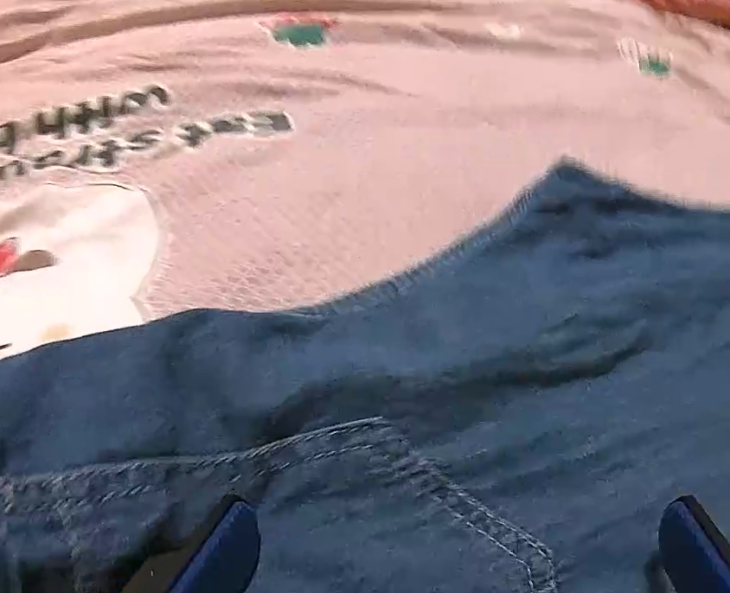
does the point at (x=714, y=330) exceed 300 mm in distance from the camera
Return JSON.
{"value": false}
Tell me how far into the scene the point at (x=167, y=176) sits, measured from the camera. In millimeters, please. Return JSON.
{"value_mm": 211}
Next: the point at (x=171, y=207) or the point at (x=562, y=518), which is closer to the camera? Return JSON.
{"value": "point at (x=562, y=518)"}
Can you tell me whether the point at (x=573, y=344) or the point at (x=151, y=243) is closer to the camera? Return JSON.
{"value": "point at (x=573, y=344)"}
